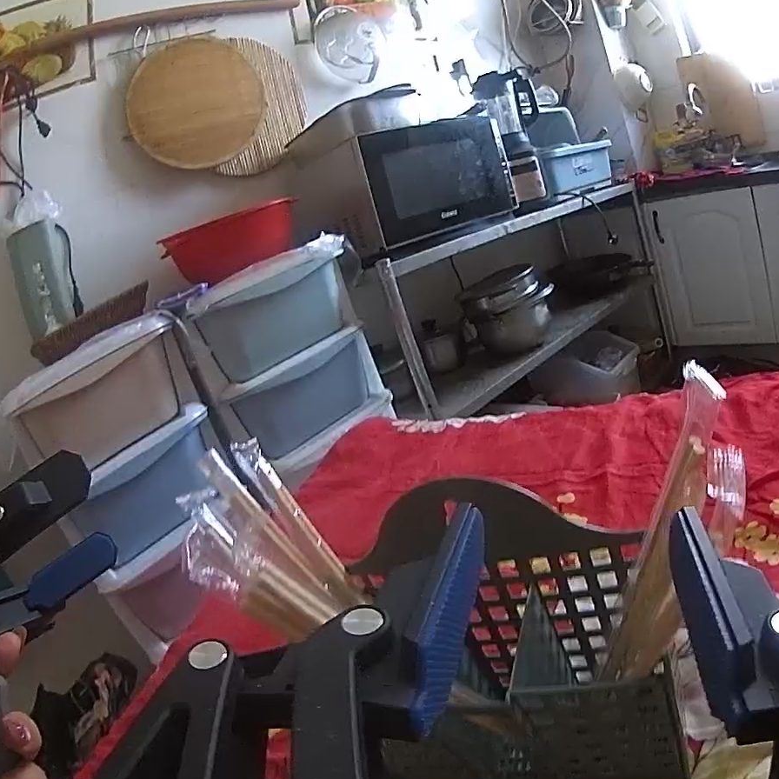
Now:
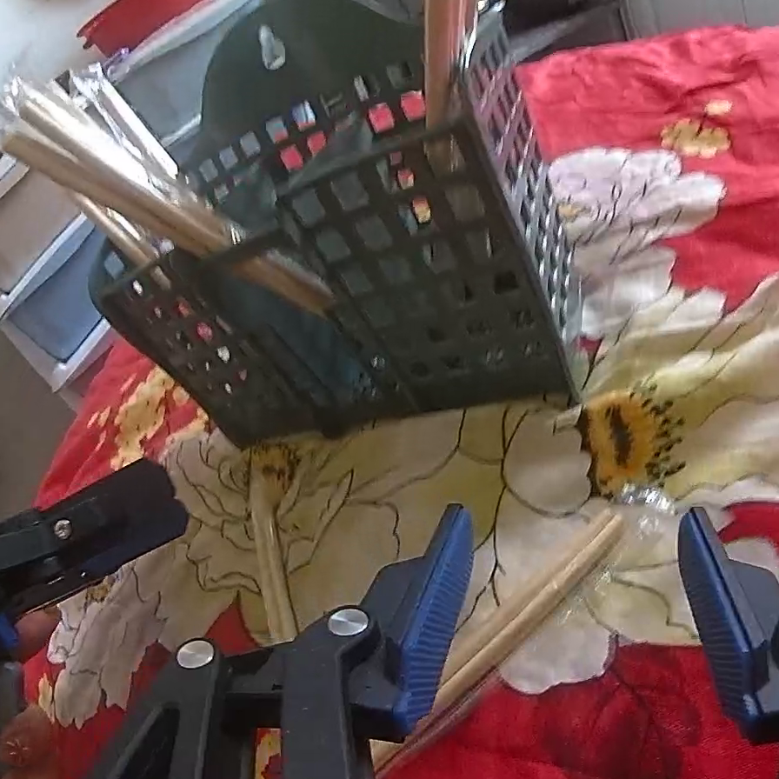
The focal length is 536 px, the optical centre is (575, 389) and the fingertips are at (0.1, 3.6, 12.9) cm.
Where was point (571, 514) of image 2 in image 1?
out of view
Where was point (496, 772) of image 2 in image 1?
out of view
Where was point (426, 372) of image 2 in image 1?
[582, 773]
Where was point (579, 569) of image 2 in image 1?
out of view
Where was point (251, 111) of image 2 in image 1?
[417, 540]
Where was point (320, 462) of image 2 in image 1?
out of view
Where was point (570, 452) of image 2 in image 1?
out of view
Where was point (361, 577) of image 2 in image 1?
out of view
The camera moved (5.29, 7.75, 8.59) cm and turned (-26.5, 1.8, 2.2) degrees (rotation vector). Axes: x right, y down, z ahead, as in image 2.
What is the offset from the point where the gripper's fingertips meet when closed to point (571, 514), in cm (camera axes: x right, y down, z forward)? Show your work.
In image 1: out of view, so can't triangulate
Estimated depth ≈ 15.4 cm
Right of the camera = (x − centre x) × depth ÷ focal length = (571 − 575) × 15.4 ÷ 536 = -0.1 cm
Down from the camera = (y − centre y) × depth ÷ focal length = (514 − 389) × 15.4 ÷ 536 = 3.6 cm
Offset = (right, down, depth) − fingertips = (-0.1, 3.6, 15.4) − (0.1, 3.6, 12.9) = (-0.2, 0.0, 2.5) cm
Would closing now pinch that exact spot? no
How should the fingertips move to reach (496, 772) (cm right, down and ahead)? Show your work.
In image 1: out of view, so can't triangulate
Estimated depth ≈ 11.0 cm
Right of the camera ≈ -2.0 cm
Down from the camera ≈ 9.8 cm
Offset = (right, down, depth) − fingertips = (-2.0, 9.8, 11.0) − (0.1, 3.6, 12.9) = (-2.1, 6.2, -1.9) cm
Would closing now pinch that exact spot? no
